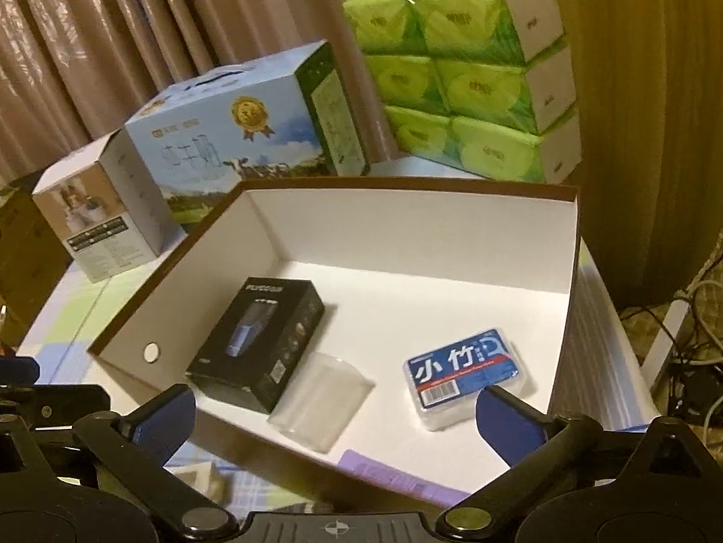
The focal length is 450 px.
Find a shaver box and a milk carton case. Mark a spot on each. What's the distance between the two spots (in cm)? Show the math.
Shaver box: at (245, 363), depth ≈ 37.3 cm
Milk carton case: at (272, 116), depth ≈ 48.0 cm
Offset in the image plane ≈ 25.6 cm
Depth offset = 48.0 − 37.3 = 10.7 cm
Distance = √(offset in the image plane² + depth offset²) = √(25.6² + 10.7²) = 27.7 cm
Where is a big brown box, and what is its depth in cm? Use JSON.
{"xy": [12, 265], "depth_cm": 109.6}
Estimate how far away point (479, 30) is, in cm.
37.7
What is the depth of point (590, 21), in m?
0.463
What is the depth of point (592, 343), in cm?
33.0
